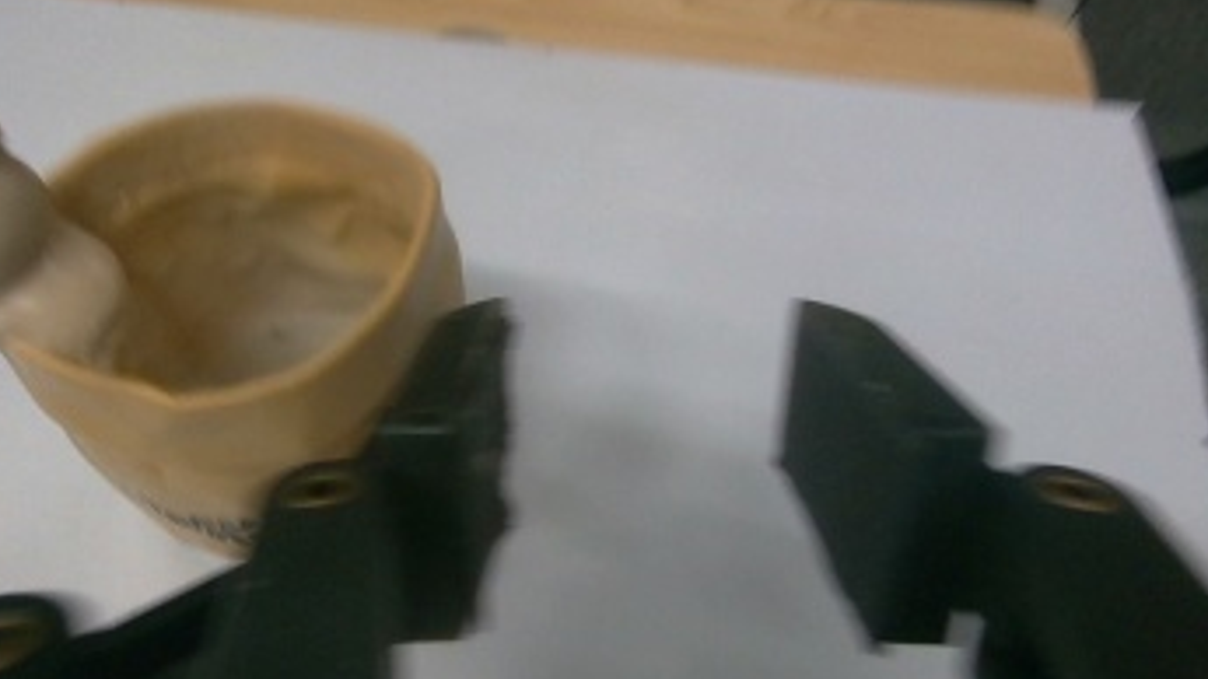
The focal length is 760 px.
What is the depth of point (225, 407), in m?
0.11
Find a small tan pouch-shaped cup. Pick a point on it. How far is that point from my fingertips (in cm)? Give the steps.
Where the fingertips would meet: pixel (633, 365), depth ≈ 11.2 cm
Small tan pouch-shaped cup: pixel (260, 204), depth ≈ 16.2 cm
Ahead = object depth - fingertip depth = 16.2 - 11.2 = 5.0 cm
Right of the fingertips ≈ -7.6 cm
Down from the fingertips ≈ -3.1 cm
Distance = √(ahead² + right² + down²) = √(5.0² + (-7.6)² + (-3.1)²) = 9.6 cm
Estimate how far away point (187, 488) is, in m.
0.12
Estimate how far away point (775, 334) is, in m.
0.20
